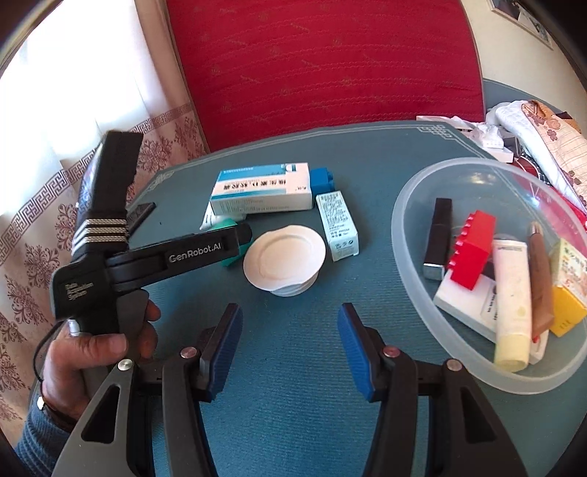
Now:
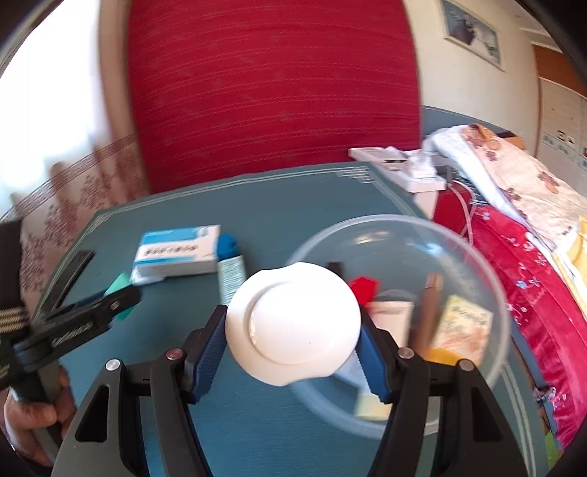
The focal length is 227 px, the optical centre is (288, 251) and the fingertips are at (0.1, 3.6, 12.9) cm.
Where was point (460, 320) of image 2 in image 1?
[571, 262]
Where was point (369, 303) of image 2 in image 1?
[491, 238]
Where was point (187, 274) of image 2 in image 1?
[273, 210]
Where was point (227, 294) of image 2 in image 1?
[332, 227]
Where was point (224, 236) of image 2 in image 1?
[317, 171]
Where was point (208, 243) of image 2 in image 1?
[300, 178]
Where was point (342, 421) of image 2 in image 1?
[482, 368]
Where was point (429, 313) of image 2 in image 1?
[542, 255]
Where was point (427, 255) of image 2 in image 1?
[526, 206]
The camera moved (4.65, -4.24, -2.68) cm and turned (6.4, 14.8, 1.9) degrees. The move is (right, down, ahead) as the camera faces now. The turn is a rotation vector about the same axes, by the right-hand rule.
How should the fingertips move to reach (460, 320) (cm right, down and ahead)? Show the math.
In image 1: (571, 262)
Lens distortion: too large to triangulate
Depth by eye ≈ 12.9 cm
Right of the camera ≈ 13.0 cm
Down from the camera ≈ 5.3 cm
Offset = (right, down, depth) − fingertips = (13.0, 5.3, 12.9) − (0.1, 3.6, 12.9) = (12.9, 1.7, 0.0) cm
Would closing now pinch that exact spot? no
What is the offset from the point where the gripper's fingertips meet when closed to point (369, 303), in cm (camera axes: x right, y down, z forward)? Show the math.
In image 1: (491, 238)
Lens distortion: too large to triangulate
Depth by eye ≈ 16.9 cm
Right of the camera ≈ 6.4 cm
Down from the camera ≈ 4.2 cm
Offset = (right, down, depth) − fingertips = (6.4, 4.2, 16.9) − (0.1, 3.6, 12.9) = (6.3, 0.6, 4.0) cm
Would closing now pinch that exact spot? no
